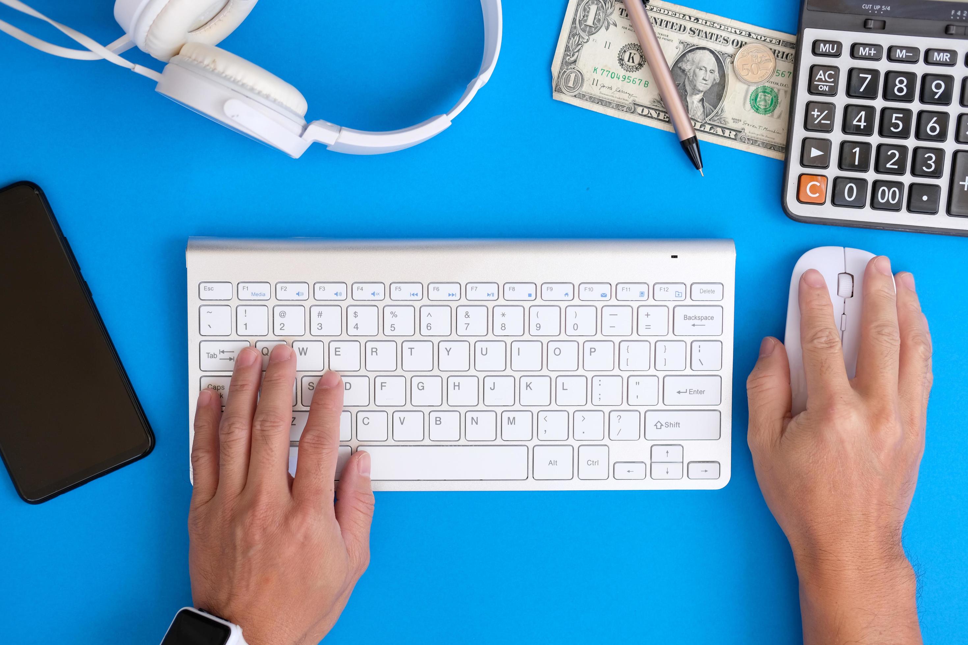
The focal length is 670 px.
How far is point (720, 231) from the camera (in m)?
0.37
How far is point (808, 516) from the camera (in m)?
0.35
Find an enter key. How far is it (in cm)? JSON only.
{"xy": [692, 390], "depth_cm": 35.6}
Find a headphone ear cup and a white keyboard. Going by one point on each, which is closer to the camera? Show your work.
Headphone ear cup: pixel (242, 76), depth ≈ 31.7 cm
White keyboard: pixel (489, 354), depth ≈ 35.4 cm
Comparison: 31.7 < 35.4
Answer: headphone ear cup
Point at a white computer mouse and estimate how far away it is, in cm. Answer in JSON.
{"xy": [841, 299], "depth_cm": 36.3}
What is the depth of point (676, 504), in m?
0.38
